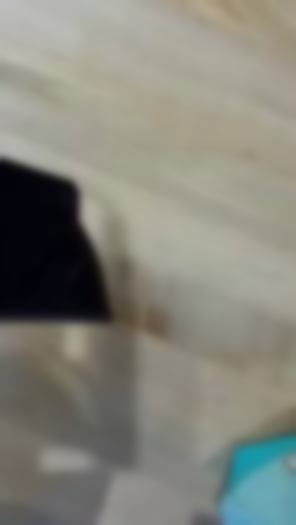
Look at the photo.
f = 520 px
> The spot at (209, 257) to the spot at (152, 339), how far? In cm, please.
7.1 centimeters
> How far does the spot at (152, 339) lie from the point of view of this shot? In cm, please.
35.7 centimeters
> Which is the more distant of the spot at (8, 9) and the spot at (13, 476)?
the spot at (8, 9)
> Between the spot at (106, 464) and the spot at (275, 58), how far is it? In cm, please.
31.6 centimeters
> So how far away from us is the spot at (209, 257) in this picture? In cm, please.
37.1 centimeters
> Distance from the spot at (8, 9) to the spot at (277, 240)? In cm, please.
24.8 centimeters
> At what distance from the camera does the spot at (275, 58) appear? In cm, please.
40.2 centimeters
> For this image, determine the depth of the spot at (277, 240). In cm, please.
38.0 centimeters
